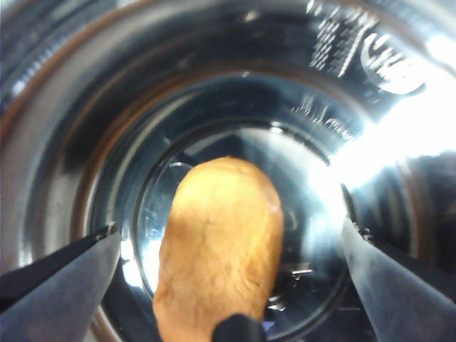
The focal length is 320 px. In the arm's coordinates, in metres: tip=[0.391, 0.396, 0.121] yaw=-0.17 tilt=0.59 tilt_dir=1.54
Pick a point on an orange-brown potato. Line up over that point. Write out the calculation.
Orange-brown potato: pixel (221, 243)
Going straight down, the gripper lands at: (233, 231)
Gap right in the picture ≈ -0.004 m
Gap up in the picture ≈ -0.005 m
Picture right, in the arm's axes = (cos(yaw), sin(yaw)) = (cos(-0.17), sin(-0.17)) = (0.986, -0.169)
Picture up, in the arm's axes = (-sin(yaw), cos(yaw)) = (0.169, 0.986)
Move = gap right × picture right + gap up × picture up = -0.004 × (0.986, -0.169) + (-0.005) × (0.169, 0.986) = (-0.005, -0.004) m
Target = tip + move = (0.391, 0.396) + (-0.005, -0.004) = (0.386, 0.392) m
Length of the move = √((-0.005)² + (-0.004)²) = 0.006 m
Lined up to begin with (within 0.02 m)? 0.006 < 0.02, so yes
